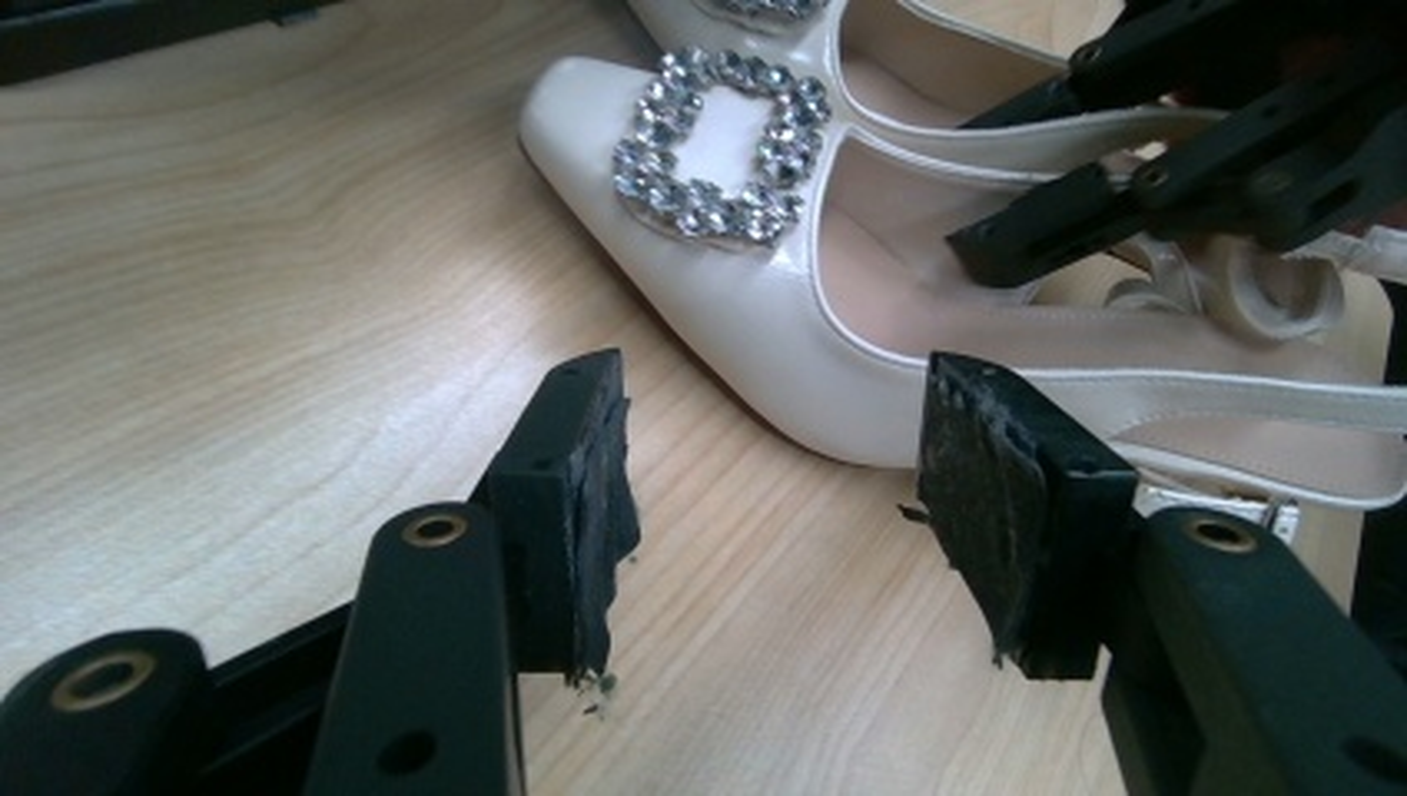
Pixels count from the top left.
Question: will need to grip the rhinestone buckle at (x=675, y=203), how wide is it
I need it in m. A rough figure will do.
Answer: About 0.04 meters.

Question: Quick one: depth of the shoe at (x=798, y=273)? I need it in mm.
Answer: About 155 millimeters.

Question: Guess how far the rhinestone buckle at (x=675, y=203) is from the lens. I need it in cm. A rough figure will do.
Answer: About 15 centimeters.

